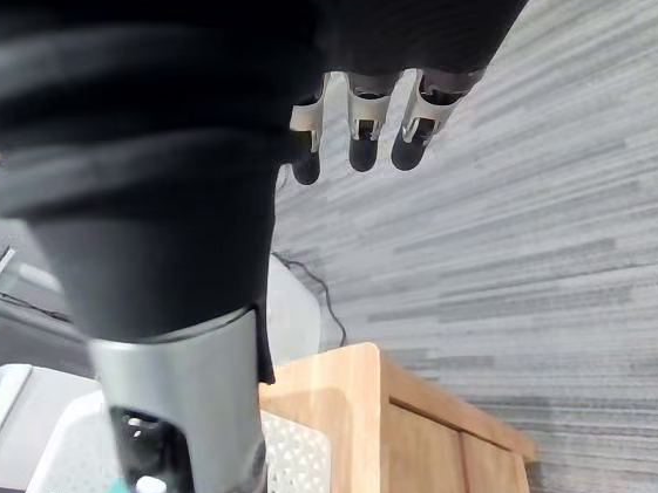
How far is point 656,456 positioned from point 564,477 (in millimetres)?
116

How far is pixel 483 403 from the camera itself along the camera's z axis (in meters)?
0.627

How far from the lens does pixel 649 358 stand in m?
0.515

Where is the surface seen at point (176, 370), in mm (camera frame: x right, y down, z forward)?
(-26, 21, 59)

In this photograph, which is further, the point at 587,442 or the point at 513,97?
the point at 513,97

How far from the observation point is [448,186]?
937 millimetres

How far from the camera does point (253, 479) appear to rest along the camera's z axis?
74 millimetres

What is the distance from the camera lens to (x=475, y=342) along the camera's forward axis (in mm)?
692

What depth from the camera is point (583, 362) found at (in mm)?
566

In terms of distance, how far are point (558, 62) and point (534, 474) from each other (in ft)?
2.997

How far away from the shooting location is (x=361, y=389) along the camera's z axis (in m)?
0.303

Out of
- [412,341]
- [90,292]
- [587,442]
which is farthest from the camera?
[412,341]

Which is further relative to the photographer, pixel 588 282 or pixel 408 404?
pixel 588 282

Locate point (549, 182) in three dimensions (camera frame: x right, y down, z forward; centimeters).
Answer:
(46.0, -13.5, 75.7)

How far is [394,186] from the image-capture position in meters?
1.092

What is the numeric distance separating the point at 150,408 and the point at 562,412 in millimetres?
664

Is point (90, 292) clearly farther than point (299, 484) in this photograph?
No

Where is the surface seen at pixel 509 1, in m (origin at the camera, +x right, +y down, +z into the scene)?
(0.034, -0.046, 0.068)

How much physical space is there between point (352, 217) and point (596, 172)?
2.106ft

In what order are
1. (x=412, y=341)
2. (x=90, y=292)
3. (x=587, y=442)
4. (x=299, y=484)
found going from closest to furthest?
(x=90, y=292) → (x=299, y=484) → (x=587, y=442) → (x=412, y=341)

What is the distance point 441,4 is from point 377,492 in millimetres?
292

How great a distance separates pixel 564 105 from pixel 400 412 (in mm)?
835

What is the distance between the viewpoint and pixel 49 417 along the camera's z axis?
1.678ft
